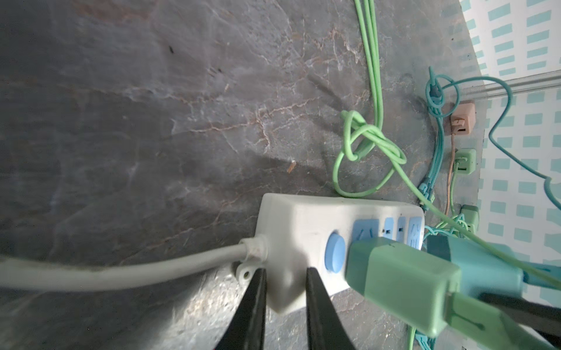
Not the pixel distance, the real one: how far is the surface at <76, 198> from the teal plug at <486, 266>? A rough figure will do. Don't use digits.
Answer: two hundred nine millimetres
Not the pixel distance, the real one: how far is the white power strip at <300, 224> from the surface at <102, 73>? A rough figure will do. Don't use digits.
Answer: ninety-five millimetres
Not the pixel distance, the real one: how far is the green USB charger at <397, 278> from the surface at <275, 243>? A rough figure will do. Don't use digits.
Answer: sixty-three millimetres
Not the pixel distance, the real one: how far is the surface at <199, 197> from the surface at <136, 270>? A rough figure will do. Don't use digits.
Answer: thirty-five millimetres
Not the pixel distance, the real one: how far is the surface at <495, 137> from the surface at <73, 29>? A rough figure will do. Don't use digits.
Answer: eight hundred ninety-two millimetres
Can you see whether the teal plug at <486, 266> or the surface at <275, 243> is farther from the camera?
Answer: the teal plug at <486, 266>
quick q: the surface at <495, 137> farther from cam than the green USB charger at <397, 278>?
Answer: yes
